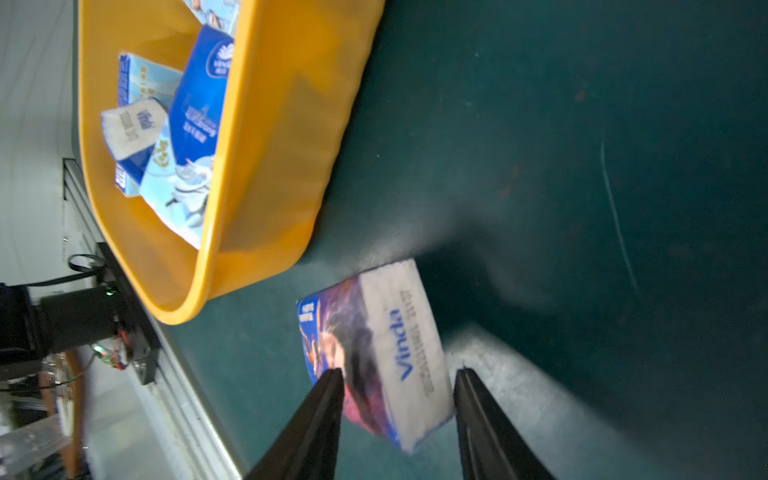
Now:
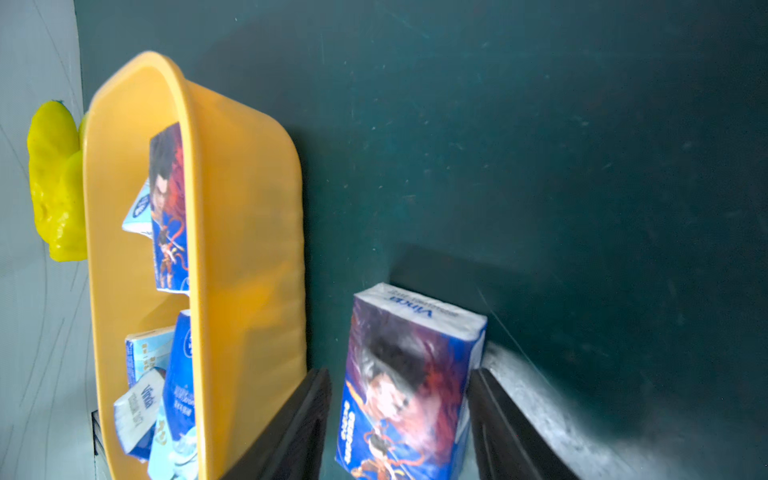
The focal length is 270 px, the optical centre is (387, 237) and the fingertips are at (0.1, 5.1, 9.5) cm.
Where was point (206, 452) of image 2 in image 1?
[220, 192]
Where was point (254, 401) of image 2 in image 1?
[278, 169]
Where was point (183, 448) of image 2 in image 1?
[188, 175]
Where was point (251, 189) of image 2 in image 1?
out of view
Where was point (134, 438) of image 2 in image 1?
[126, 150]
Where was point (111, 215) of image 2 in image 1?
out of view
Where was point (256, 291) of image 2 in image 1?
[318, 30]
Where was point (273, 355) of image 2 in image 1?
[310, 128]
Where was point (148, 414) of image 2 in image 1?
[145, 134]
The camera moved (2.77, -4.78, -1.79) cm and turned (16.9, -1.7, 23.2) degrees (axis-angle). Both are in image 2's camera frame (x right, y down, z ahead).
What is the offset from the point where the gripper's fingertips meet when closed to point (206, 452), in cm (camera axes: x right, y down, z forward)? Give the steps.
In image 1: (220, 192)
Lens distortion: small, but non-square pixels can throw off triangulation
Depth by eye ≈ 10.9 cm
Right of the camera ≈ -7.4 cm
Down from the camera ≈ 8.1 cm
From the fingertips = (right, down, depth) - fingertips = (-7.4, 8.1, 10.9) - (0.1, 5.1, 9.5) = (-7.5, 3.0, 1.4) cm
Between the fingers? no
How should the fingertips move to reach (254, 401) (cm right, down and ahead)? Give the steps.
In image 1: (278, 169)
Lens distortion: small, but non-square pixels can throw off triangulation
Depth by eye ≈ 12.8 cm
Right of the camera ≈ -6.3 cm
Down from the camera ≈ 7.3 cm
From the fingertips = (right, down, depth) - fingertips = (-6.3, 7.3, 12.8) - (0.1, 5.1, 9.5) = (-6.4, 2.2, 3.3) cm
Between the fingers? no
